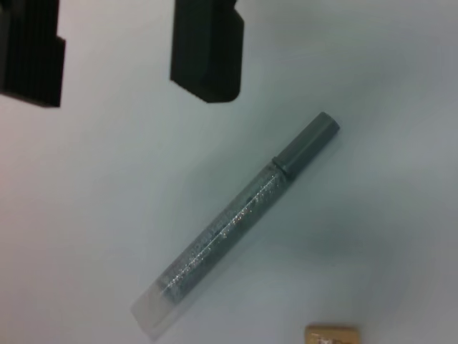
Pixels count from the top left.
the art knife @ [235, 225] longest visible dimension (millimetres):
133
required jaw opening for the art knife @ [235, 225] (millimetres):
14
